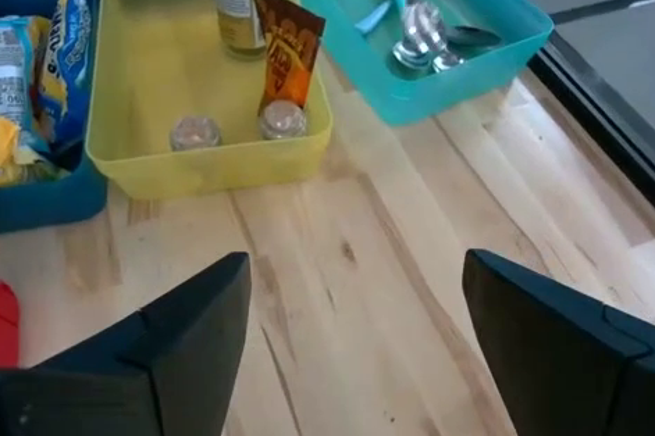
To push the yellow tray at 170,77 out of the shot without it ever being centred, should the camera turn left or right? Right.
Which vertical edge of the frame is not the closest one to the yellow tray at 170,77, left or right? Right.
